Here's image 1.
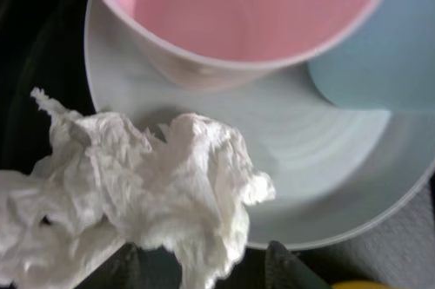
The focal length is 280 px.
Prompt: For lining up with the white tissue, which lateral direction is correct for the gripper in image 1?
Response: Left.

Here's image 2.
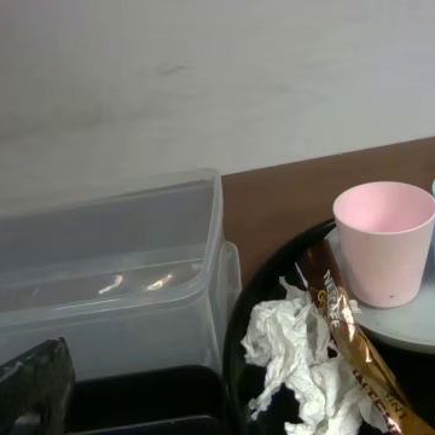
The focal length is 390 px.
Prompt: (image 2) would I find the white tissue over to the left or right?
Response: Right.

